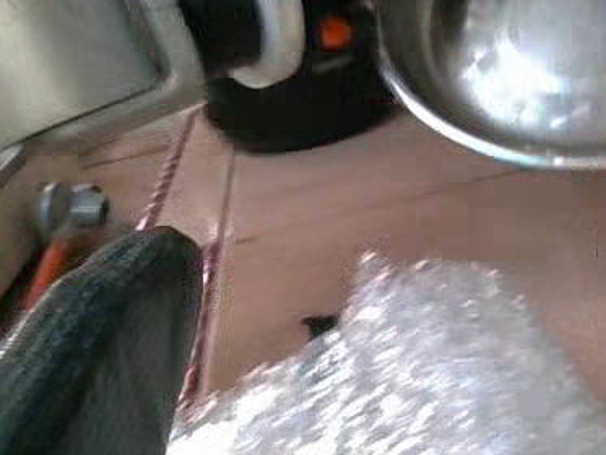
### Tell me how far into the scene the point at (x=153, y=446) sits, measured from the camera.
Estimated at 7.9 cm.

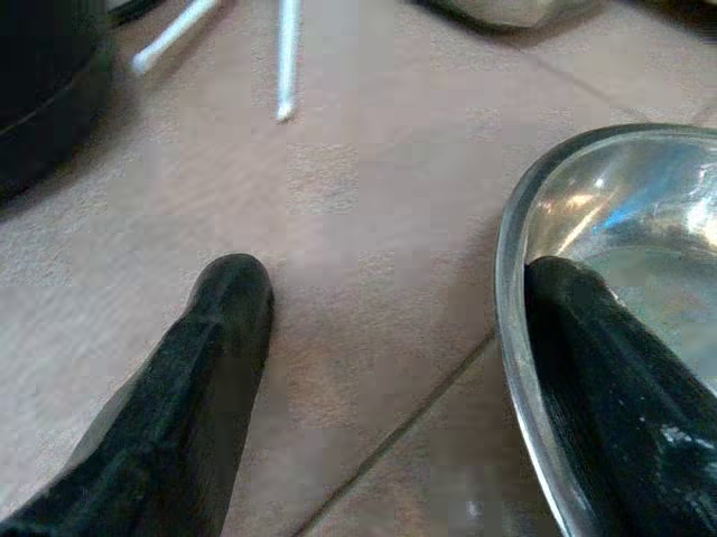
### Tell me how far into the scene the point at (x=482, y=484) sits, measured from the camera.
Estimated at 9.8 cm.

